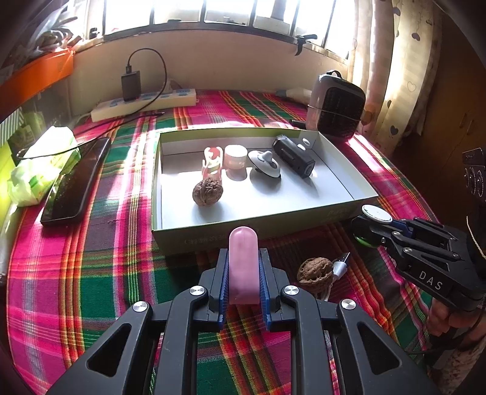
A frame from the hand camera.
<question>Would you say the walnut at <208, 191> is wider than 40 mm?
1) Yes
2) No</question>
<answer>2) No</answer>
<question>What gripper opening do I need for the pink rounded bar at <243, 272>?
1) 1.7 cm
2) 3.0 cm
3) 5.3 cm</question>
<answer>1) 1.7 cm</answer>
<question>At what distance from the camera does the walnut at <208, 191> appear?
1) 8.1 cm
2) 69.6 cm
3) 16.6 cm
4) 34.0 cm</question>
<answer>3) 16.6 cm</answer>
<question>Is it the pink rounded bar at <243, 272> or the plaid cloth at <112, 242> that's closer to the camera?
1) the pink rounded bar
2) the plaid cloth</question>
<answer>1) the pink rounded bar</answer>
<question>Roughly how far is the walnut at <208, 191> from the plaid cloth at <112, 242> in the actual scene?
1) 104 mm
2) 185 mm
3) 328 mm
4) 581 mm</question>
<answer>1) 104 mm</answer>
